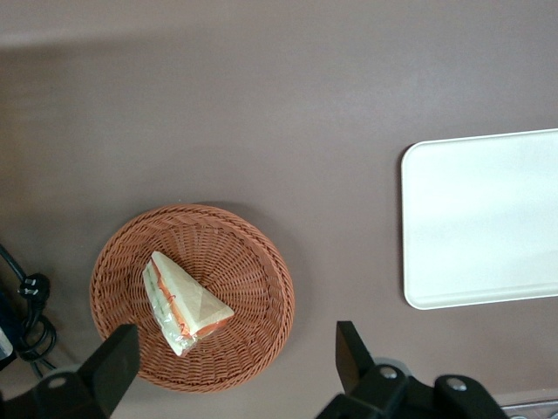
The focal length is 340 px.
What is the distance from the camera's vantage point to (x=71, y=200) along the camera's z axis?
508 millimetres

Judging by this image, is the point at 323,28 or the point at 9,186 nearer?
the point at 323,28

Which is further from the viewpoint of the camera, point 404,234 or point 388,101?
point 404,234

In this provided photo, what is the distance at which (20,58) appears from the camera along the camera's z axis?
46.8 centimetres

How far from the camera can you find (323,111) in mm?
488

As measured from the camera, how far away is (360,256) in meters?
0.534

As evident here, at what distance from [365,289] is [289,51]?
0.378 meters

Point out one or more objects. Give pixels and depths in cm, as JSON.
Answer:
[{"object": "tray", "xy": [479, 218], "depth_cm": 52.1}, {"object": "sandwich", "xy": [181, 301], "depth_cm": 43.7}, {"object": "basket", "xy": [253, 262], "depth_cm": 51.4}]

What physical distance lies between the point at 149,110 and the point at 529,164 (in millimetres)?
568

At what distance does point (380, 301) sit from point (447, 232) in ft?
0.498

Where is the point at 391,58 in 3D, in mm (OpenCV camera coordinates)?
(155, -219, 475)

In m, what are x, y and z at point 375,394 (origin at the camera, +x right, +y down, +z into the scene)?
(0.026, 0.050, 0.094)

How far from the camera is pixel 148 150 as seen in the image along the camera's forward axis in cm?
49.5

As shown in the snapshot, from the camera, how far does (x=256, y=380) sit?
0.577 meters

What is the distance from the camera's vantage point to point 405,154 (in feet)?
1.632

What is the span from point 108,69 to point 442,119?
483 millimetres

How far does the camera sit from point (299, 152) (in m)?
0.499
